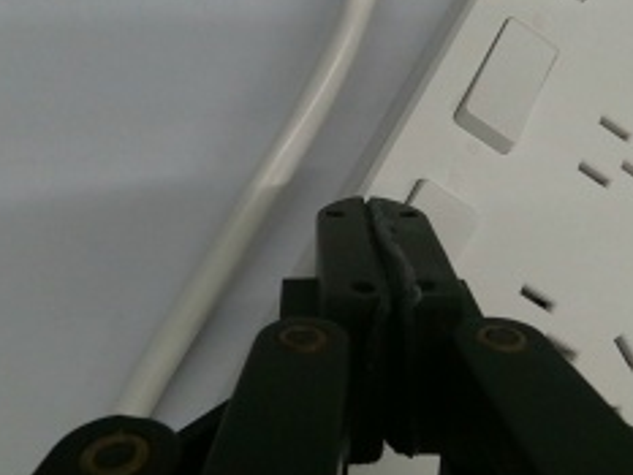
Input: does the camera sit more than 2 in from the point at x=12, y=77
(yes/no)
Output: yes
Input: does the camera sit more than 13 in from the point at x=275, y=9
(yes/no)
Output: no
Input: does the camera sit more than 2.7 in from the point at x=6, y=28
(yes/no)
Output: yes
